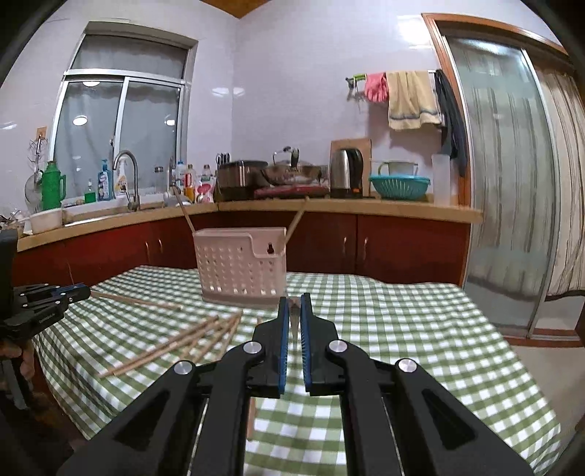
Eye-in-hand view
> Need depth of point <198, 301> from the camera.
17.7 in
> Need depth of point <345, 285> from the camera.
20.5 in
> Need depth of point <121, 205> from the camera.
43.4 in
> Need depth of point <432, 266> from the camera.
23.6 in
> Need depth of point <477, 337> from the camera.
10.1 in
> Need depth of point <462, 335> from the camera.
10.7 in
